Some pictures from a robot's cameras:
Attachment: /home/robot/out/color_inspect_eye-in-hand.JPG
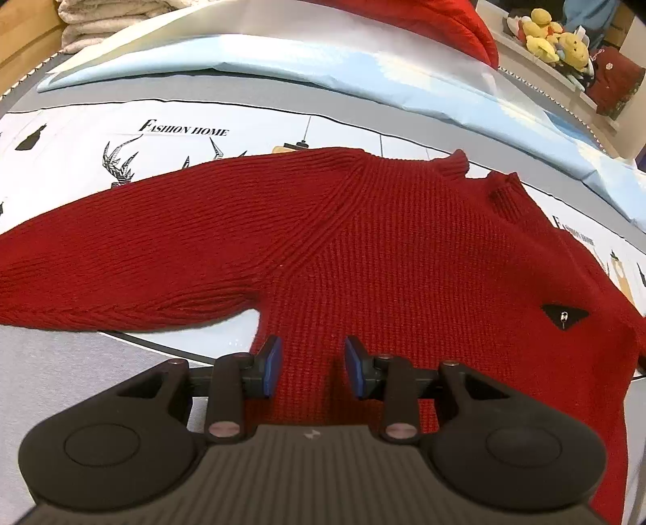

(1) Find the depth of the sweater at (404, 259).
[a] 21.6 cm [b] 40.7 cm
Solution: a
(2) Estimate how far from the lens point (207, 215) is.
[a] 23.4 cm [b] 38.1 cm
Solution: a
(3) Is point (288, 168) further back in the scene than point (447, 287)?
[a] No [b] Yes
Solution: b
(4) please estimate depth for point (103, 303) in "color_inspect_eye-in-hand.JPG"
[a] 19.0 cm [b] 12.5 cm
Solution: a
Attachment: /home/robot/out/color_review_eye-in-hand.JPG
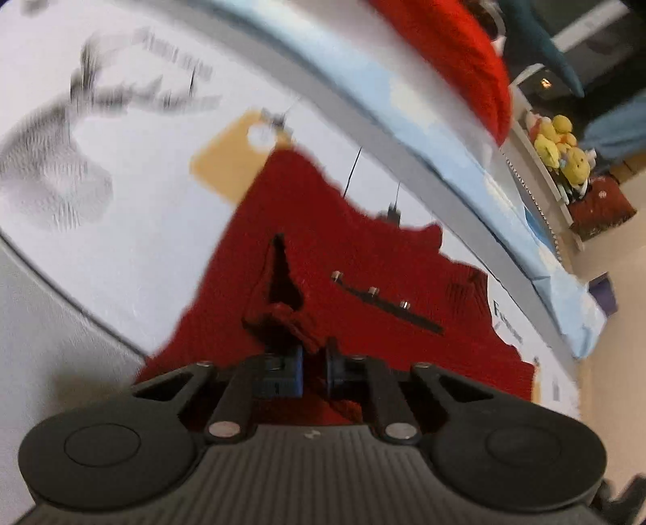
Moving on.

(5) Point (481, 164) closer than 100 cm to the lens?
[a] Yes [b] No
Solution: a
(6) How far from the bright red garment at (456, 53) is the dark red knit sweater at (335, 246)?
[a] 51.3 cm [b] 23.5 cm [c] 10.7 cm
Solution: a
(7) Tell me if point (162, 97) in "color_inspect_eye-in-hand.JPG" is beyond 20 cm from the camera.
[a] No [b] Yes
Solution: b
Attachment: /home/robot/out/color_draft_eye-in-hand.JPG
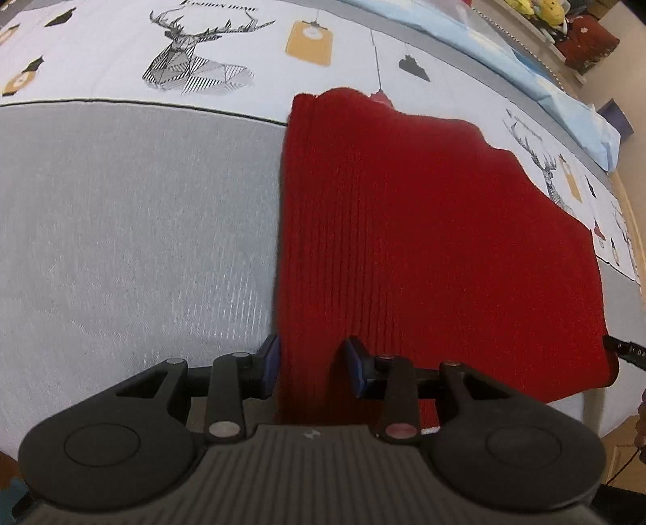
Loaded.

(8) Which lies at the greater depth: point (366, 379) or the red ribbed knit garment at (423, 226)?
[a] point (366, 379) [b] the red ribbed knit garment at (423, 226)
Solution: b
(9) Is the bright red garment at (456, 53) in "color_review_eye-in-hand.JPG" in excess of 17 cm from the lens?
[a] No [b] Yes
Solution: b
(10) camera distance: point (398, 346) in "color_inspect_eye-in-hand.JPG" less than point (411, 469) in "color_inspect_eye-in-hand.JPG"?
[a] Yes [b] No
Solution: b
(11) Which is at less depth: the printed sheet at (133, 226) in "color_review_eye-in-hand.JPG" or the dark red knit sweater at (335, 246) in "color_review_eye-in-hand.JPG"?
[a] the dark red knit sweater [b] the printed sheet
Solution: b
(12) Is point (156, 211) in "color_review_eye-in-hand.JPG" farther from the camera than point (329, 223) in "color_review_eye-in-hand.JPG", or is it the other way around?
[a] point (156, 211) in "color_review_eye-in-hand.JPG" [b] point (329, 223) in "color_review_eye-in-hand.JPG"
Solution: b
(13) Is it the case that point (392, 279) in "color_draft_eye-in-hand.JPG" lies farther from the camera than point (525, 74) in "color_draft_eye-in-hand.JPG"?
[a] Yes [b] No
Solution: b
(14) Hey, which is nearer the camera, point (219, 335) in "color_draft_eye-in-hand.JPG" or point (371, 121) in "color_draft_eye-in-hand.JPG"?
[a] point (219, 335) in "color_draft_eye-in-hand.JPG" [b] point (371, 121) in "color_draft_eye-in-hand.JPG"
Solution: a
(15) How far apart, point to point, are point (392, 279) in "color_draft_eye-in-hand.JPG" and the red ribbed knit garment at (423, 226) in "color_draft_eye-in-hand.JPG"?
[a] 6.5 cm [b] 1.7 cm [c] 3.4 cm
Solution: a
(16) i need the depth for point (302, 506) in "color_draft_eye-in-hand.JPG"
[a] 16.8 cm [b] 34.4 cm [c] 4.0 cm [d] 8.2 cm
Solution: c
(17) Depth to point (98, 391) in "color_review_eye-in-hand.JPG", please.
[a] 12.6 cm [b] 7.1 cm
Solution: a
